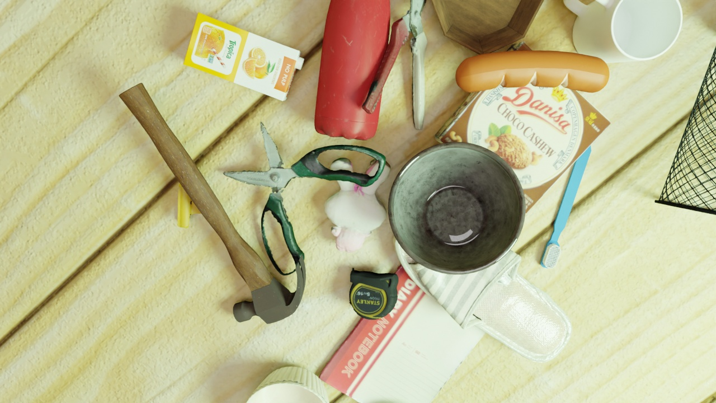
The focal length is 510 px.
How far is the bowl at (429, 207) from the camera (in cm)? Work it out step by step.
Edge pixels: (388, 208), (525, 208)
True size across the view ≈ 15.5 cm
Size in pixels = 525 - 388 = 137 px
Distance from the camera = focal length × true size / size in pixels = 510 × 15.5 / 137 = 57.7 cm
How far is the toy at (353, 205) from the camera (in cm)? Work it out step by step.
Edge pixels: (348, 158), (341, 251)
True size across the view ≈ 11.3 cm
Size in pixels = √((348 - 341)² + (251 - 158)²) = 93 px
Distance from the camera = focal length × true size / size in pixels = 510 × 11.3 / 93 = 62.0 cm
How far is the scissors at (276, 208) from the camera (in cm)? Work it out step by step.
Edge pixels: (381, 153), (275, 268)
True size across the view ≈ 18.8 cm
Size in pixels = √((381 - 275)² + (268 - 153)²) = 156 px
Distance from the camera = focal length × true size / size in pixels = 510 × 18.8 / 156 = 61.5 cm
